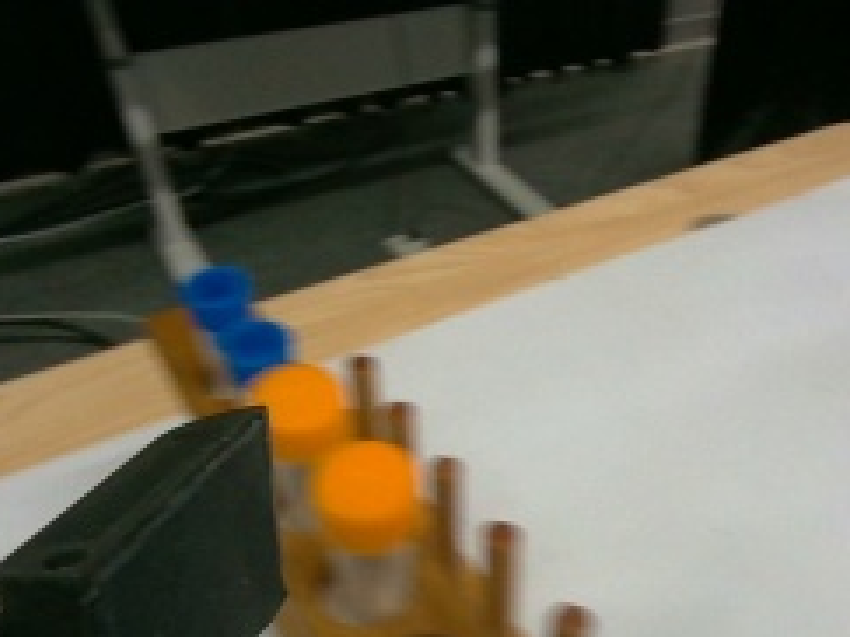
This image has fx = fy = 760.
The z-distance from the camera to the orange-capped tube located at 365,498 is 14.3 centimeters.
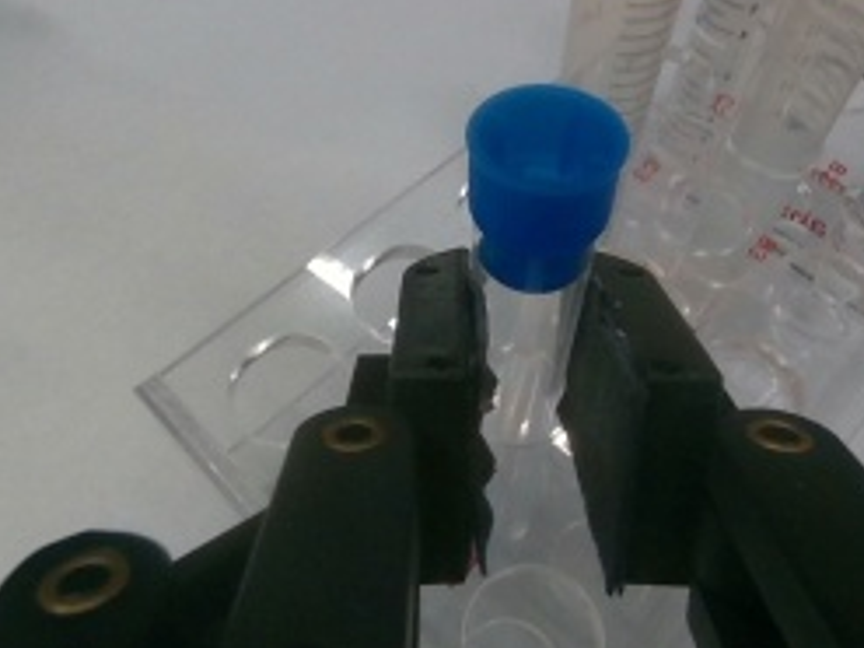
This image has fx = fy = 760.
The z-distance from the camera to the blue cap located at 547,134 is 6.5 centimeters.
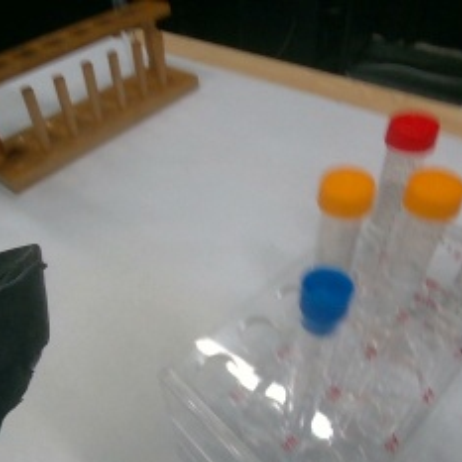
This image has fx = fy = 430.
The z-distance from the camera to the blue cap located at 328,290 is 13.1 centimeters.
